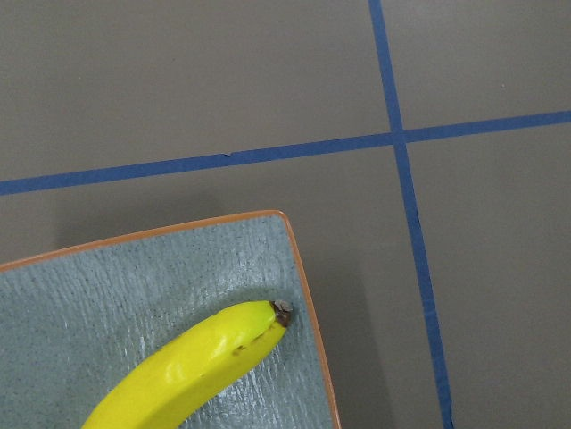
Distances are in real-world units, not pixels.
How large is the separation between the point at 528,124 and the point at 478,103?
46 millimetres

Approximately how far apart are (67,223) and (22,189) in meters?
0.041

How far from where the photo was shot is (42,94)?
0.309m

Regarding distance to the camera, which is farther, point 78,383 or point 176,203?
point 176,203

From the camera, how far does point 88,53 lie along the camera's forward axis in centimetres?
31.5

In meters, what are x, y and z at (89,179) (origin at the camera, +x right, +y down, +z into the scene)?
(-0.145, -0.027, 0.306)

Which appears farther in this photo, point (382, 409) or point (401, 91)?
point (401, 91)

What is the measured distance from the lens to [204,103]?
0.319 m

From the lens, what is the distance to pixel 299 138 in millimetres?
324

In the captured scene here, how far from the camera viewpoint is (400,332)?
316mm

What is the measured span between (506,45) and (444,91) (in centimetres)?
7.0

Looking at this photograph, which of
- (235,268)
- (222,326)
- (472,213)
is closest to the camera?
(222,326)

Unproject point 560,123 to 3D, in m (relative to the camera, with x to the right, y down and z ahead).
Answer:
(0.230, -0.077, 0.345)

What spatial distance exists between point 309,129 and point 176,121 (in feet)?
0.336

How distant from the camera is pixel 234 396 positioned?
25.8cm

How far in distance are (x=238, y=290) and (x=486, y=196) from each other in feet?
0.704

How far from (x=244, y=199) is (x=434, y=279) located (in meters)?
0.160

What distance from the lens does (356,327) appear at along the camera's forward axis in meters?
0.314

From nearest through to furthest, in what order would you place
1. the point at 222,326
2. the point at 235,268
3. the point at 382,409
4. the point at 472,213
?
the point at 222,326 → the point at 235,268 → the point at 382,409 → the point at 472,213

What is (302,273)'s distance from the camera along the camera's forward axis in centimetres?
25.1

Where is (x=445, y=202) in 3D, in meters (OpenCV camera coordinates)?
(0.127, -0.011, 0.330)

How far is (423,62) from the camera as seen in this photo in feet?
1.112
